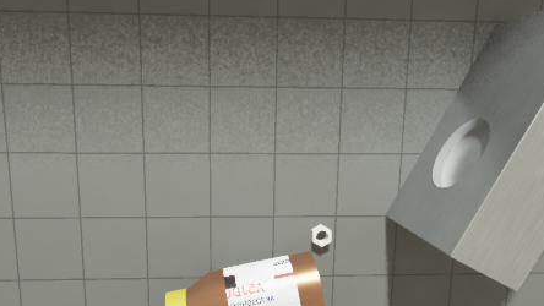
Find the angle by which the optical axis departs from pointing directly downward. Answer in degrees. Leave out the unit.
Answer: 8
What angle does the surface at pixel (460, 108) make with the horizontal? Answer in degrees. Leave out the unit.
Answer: 90
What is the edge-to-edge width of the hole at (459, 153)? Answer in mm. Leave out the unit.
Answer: 46
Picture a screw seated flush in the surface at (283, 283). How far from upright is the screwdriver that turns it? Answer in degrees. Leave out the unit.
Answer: 36
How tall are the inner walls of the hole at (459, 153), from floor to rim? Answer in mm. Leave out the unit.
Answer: 7
